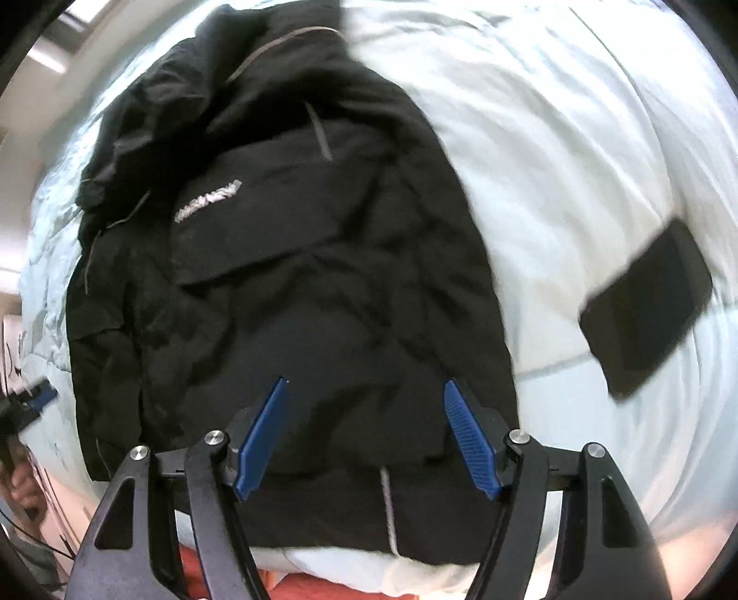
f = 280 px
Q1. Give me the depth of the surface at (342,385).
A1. Roughly 0.159 metres.

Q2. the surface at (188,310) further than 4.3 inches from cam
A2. yes

